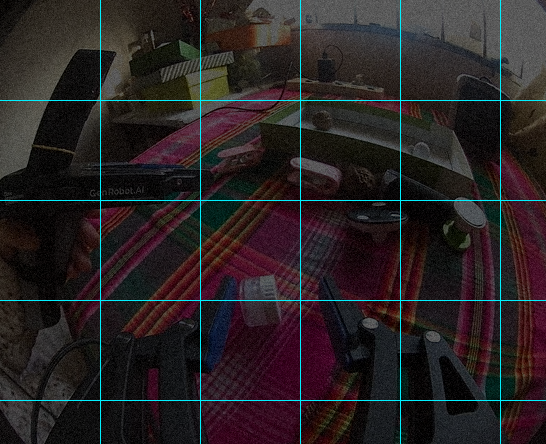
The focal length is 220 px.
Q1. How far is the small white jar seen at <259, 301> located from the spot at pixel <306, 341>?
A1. 3.6 centimeters.

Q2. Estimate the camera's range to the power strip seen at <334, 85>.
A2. 45.2 centimeters.

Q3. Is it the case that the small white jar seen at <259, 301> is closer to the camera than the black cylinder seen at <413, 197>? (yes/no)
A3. Yes.

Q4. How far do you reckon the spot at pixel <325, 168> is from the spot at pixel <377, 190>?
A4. 4.9 centimeters.

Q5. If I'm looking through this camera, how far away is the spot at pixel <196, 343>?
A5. 7.0 centimeters.

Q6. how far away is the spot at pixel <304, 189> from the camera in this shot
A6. 20.0 centimeters.

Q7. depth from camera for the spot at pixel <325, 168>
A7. 18.4 centimeters.

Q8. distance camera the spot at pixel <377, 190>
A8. 17.1 centimeters.

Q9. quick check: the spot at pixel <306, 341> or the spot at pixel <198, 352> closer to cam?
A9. The spot at pixel <198, 352>.

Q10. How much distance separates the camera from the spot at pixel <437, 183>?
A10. 16.4 centimeters.

